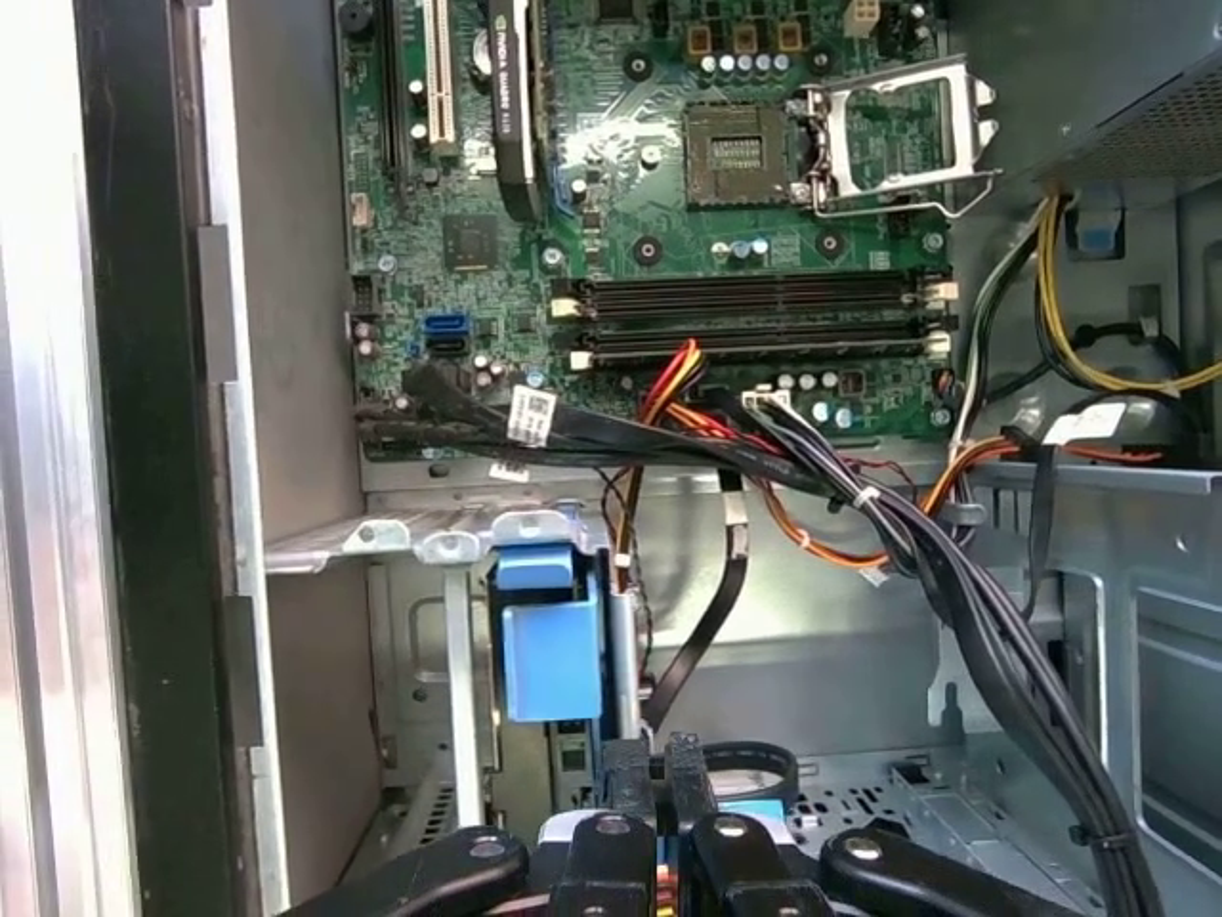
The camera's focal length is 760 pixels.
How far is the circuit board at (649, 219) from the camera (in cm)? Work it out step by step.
Physical size ≈ 24.0 cm
Opposite edges: (348, 219), (942, 219)
Size in pixels = 942 - 348 = 594 px
Depth = focal length × physical size / size in pixels = 760 × 24.0 / 594 = 30.7 cm
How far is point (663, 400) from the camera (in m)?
0.246
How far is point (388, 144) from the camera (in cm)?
29.4
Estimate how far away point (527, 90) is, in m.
0.235
